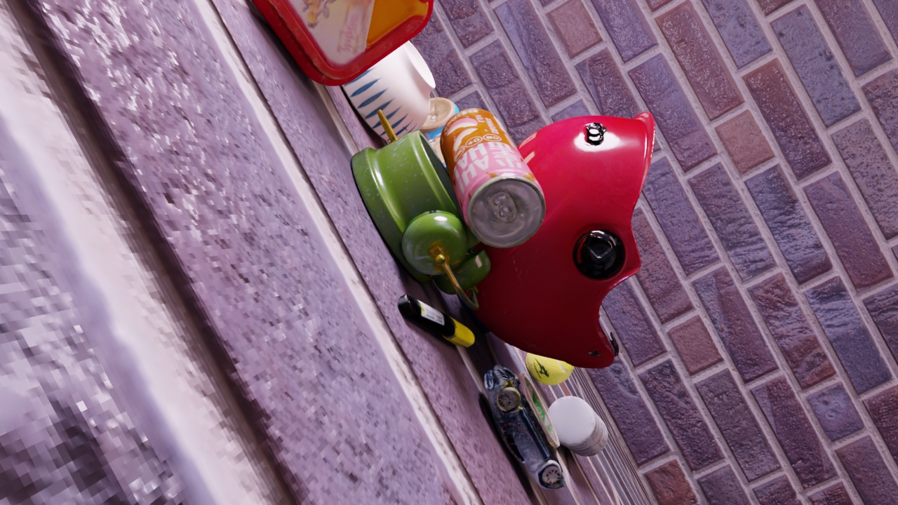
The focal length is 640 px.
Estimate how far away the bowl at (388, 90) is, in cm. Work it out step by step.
Edge pixels: (361, 118), (430, 71)
Physical size ≈ 8.5 cm
Size in pixels = √((430 − 361)² + (118 − 71)²) = 83 px
Distance = focal length × physical size ÷ size in pixels = 640 × 8.5 ÷ 83 = 65.5 cm
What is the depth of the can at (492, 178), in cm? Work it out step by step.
Edge pixels: (453, 115), (526, 241)
Physical size ≈ 11.3 cm
Size in pixels = √((526 − 453)² + (241 − 115)²) = 146 px
Distance = focal length × physical size ÷ size in pixels = 640 × 11.3 ÷ 146 = 49.5 cm
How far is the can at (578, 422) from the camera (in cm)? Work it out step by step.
Edge pixels: (566, 395), (592, 456)
Physical size ≈ 8.3 cm
Size in pixels = √((592 − 566)² + (456 − 395)²) = 66 px
Distance = focal length × physical size ÷ size in pixels = 640 × 8.3 ÷ 66 = 80.5 cm
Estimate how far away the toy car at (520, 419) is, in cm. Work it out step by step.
Edge pixels: (495, 365), (553, 489)
Physical size ≈ 10.6 cm
Size in pixels = √((553 − 495)² + (489 − 365)²) = 137 px
Distance = focal length × physical size ÷ size in pixels = 640 × 10.6 ÷ 137 = 49.5 cm
